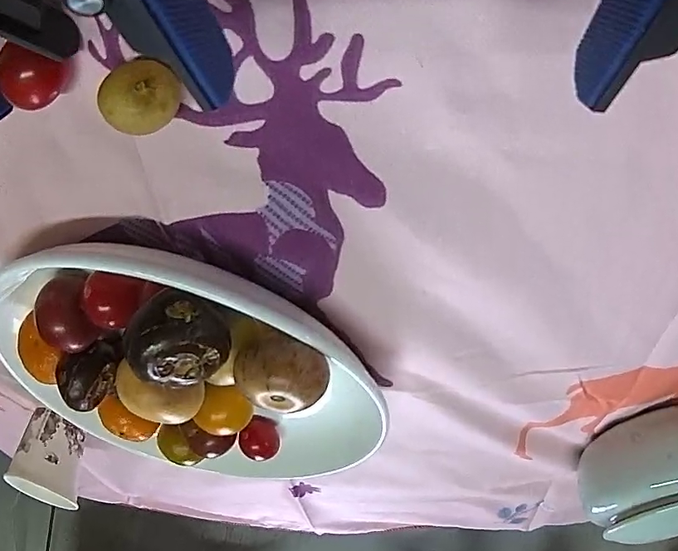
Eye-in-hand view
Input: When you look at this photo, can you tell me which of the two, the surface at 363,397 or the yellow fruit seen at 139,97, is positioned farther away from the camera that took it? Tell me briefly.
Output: That's the surface at 363,397.
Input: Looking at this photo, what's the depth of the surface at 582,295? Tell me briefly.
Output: The camera is 22.6 cm from the surface at 582,295.
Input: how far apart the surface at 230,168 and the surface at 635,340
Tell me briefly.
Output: 23.0 cm
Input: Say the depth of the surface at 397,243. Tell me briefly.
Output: 21.3 cm, roughly.
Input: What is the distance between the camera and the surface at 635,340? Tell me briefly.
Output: I'd estimate 25.0 cm.
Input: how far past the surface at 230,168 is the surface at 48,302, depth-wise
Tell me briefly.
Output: Looks like 3.5 cm.
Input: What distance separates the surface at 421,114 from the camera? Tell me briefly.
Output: Estimated at 16.7 cm.
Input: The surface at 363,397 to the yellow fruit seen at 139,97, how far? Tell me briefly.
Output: It comes to 19.7 cm.
